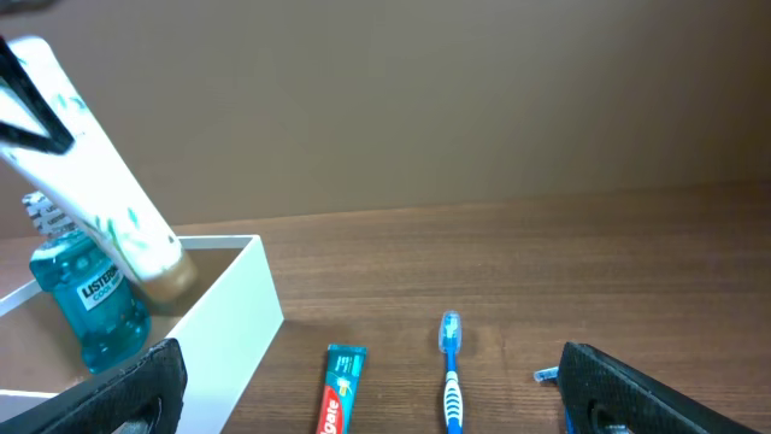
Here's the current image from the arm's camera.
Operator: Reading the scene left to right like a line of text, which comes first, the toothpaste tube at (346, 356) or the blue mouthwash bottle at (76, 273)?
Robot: the blue mouthwash bottle
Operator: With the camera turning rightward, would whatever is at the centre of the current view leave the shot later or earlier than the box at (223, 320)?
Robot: later
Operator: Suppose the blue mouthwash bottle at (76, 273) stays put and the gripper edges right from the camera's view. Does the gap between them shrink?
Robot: no
